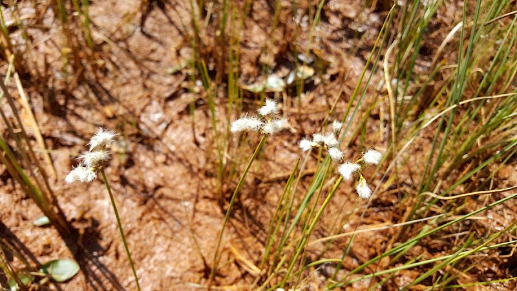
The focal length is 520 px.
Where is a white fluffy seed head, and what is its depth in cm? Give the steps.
Pixel: (246, 124)
Edges: (230, 127), (262, 122)
Size in pixels = sqrt((262 - 230)**2 + (127 - 122)**2) = 32 px
Physical size ~ 1.7 cm
Depth = focal length * physical size / size in pixels = 520 * 1.7 / 32 = 27.6 cm
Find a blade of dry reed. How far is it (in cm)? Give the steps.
Pixel: (33, 125)
Edges: (14, 73), (55, 178)
Size in pixels = sqrt((55 - 14)**2 + (178 - 73)**2) = 113 px
Physical size ~ 9.3 cm
Depth = focal length * physical size / size in pixels = 520 * 9.3 / 113 = 42.8 cm
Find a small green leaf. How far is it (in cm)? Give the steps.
Pixel: (60, 269)
Edges: (39, 270), (79, 268)
Size in pixels = sqrt((79 - 39)**2 + (270 - 268)**2) = 40 px
Physical size ~ 2.8 cm
Depth = focal length * physical size / size in pixels = 520 * 2.8 / 40 = 36.4 cm
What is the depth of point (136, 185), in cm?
42.6
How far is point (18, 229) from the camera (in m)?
0.38
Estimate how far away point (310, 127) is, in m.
0.50
